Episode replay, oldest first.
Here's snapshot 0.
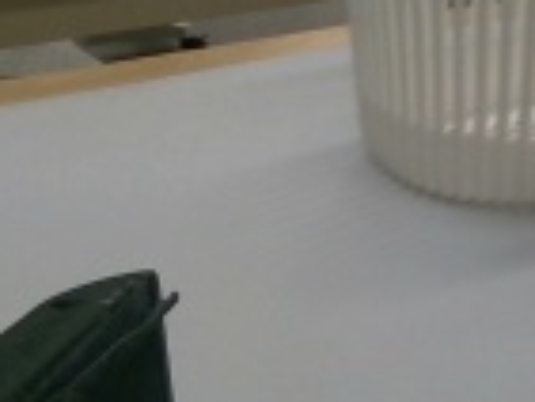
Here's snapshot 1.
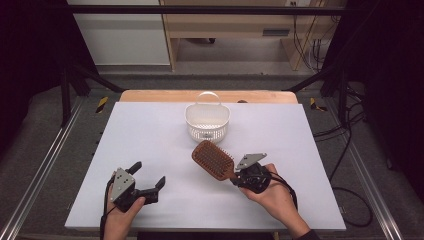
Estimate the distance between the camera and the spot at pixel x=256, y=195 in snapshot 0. 336 millimetres
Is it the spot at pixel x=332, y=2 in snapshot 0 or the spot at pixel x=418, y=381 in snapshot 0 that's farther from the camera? The spot at pixel x=332, y=2 in snapshot 0
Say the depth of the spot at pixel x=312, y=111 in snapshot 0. 404 millimetres
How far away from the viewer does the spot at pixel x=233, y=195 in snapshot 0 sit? 338 millimetres
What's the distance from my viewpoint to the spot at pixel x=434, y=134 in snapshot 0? 300 millimetres
